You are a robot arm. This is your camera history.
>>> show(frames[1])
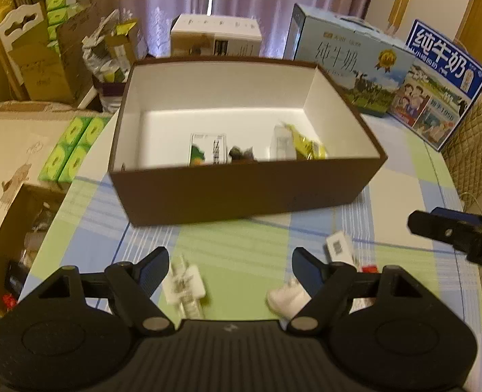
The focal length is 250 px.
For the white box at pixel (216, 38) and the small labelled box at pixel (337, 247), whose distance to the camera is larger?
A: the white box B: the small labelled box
A
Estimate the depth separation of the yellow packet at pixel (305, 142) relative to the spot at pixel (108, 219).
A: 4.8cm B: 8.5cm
B
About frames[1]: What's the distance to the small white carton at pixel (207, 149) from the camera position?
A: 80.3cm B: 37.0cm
B
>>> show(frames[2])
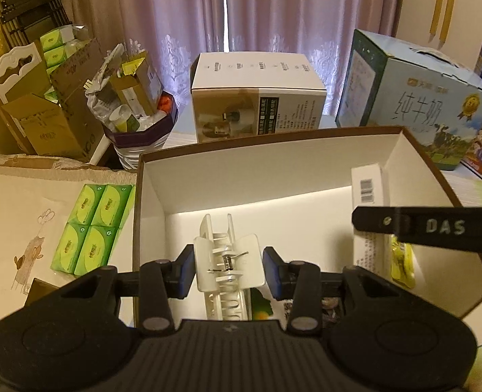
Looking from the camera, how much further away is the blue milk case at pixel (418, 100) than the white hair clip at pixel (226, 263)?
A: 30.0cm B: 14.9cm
B
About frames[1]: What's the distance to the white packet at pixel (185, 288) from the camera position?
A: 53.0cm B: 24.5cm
B
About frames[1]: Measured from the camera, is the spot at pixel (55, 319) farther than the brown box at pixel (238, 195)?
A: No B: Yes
A
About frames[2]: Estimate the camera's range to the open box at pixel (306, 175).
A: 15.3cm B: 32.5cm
B
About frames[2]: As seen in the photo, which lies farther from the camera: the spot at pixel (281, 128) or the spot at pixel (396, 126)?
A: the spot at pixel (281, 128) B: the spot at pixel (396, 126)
A
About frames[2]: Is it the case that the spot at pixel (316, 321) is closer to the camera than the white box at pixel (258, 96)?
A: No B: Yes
B
